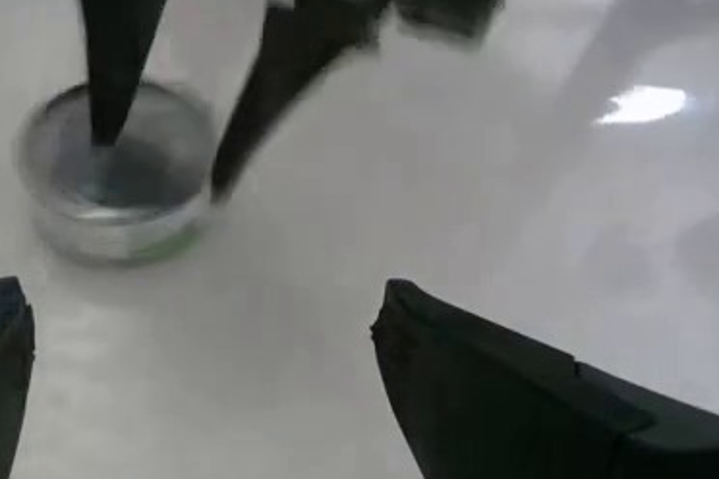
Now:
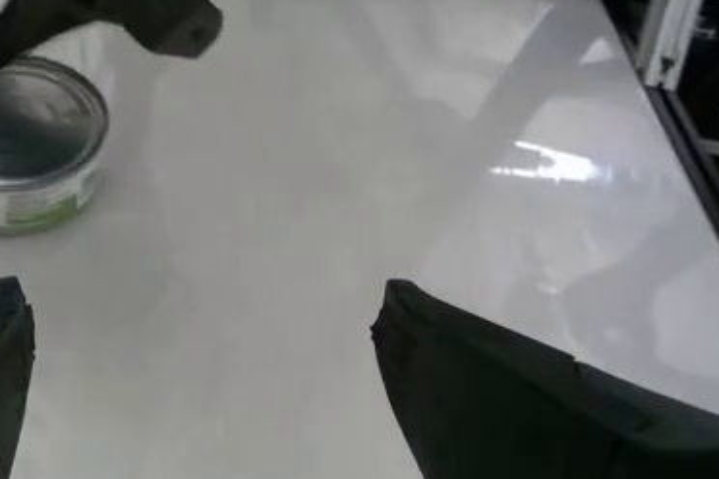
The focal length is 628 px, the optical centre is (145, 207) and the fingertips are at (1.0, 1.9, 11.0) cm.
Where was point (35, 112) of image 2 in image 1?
[154, 142]
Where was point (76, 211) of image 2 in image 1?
[195, 236]
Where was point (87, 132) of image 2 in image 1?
[206, 156]
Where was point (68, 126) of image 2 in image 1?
[187, 152]
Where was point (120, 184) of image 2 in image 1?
[238, 201]
